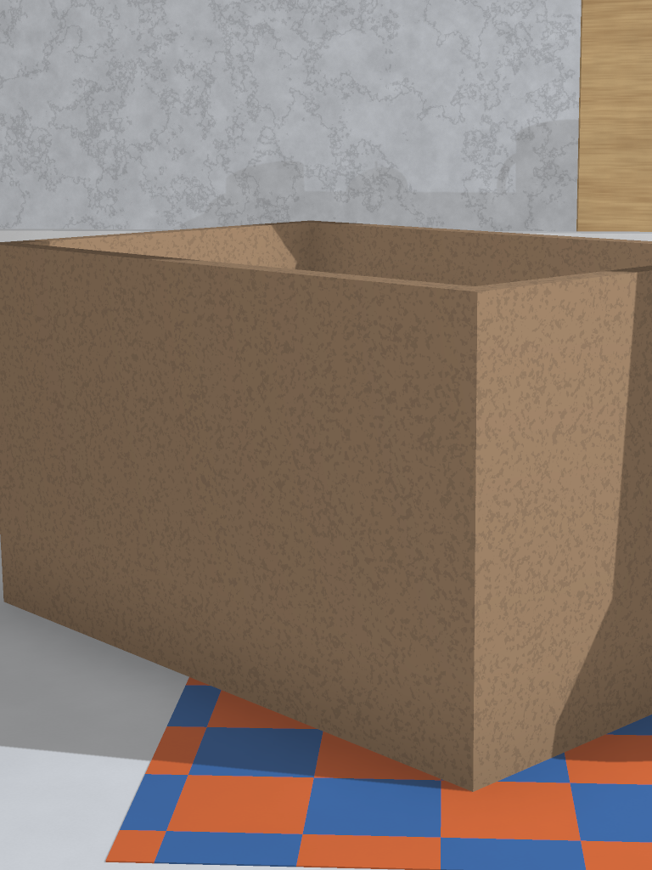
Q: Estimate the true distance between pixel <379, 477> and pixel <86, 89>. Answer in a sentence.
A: The direct distance between pixel <379, 477> and pixel <86, 89> works out to 371.2 centimeters.
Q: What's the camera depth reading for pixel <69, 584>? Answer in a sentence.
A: The depth of pixel <69, 584> is 70.8 centimeters.
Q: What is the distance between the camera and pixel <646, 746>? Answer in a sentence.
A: The camera is separated from pixel <646, 746> by 57.3 centimeters.
